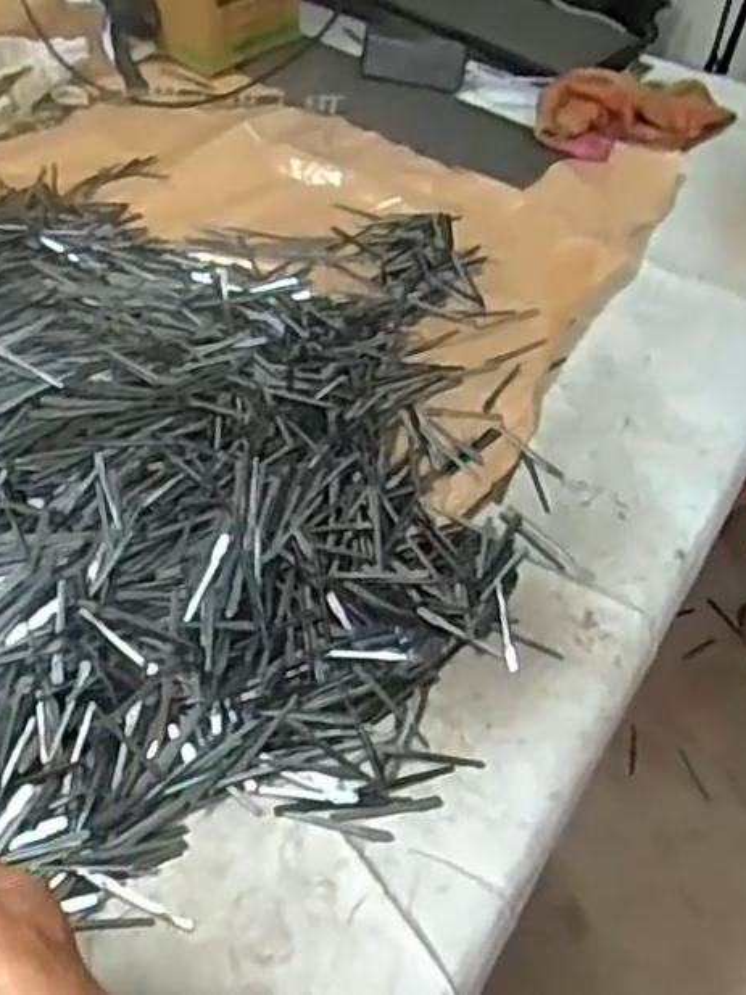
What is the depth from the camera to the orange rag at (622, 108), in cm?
111.3
